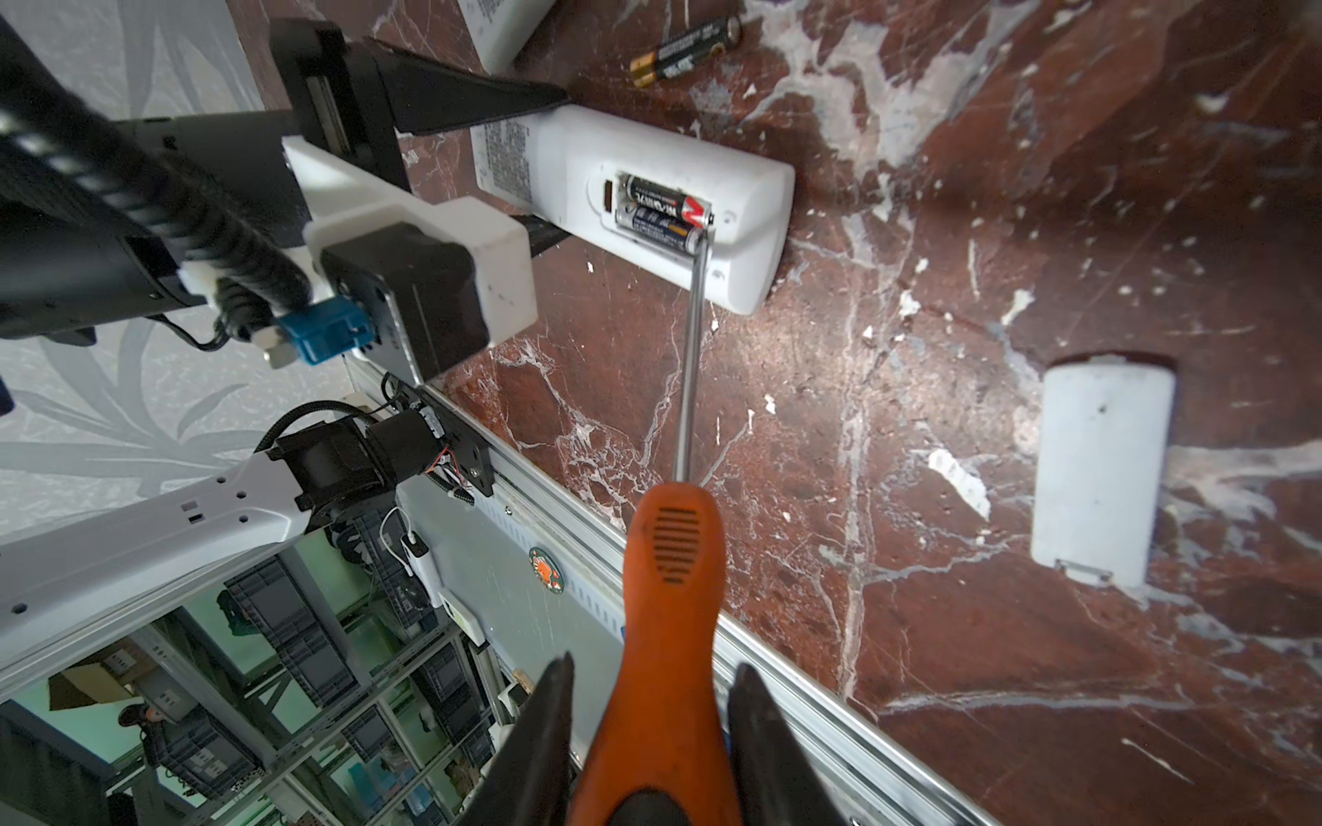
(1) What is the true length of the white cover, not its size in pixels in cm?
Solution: Approx. 6.9 centimeters
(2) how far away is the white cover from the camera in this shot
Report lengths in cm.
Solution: Approx. 12.8 centimeters
